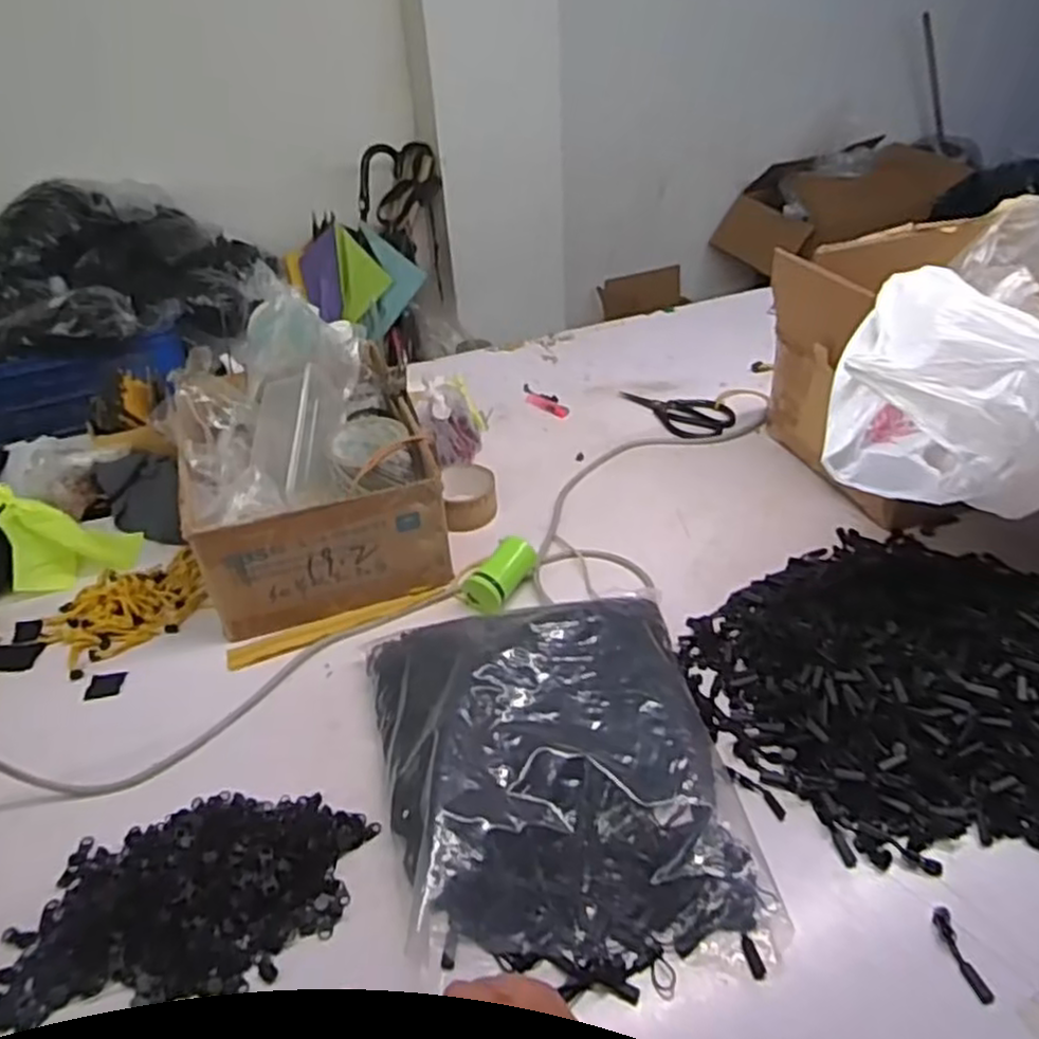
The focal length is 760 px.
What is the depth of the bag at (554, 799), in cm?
62.6
